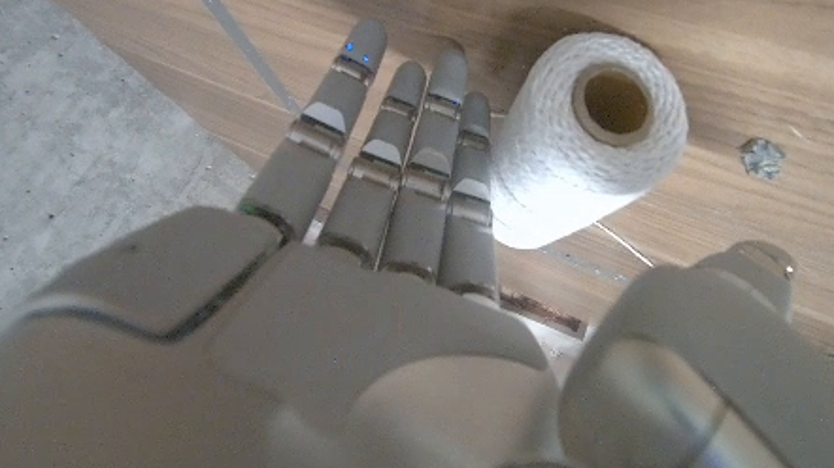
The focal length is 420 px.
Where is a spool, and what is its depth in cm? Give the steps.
Location: (589, 136)
Edge pixels: (534, 65), (614, 210)
Apparent span = sqrt((614 - 534)^2 + (210 - 65)^2) = 166 px
Actual span ≈ 4.6 cm
Depth = focal length * actual span / apparent span = 420 * 4.6 / 166 = 11.6 cm
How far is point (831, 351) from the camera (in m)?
0.286
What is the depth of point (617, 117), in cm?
12.9
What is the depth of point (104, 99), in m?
0.411
